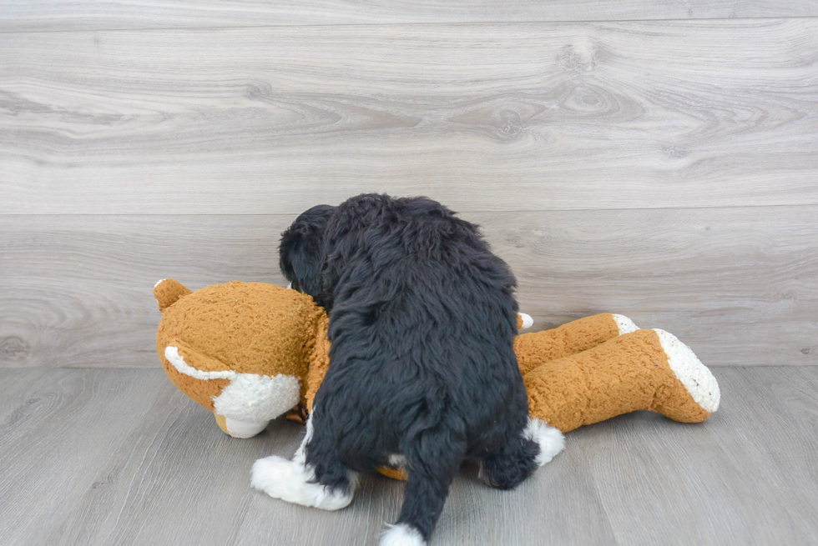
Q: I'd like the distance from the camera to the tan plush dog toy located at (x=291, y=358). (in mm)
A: ~729 millimeters
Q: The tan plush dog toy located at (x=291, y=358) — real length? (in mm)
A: ~530 millimeters
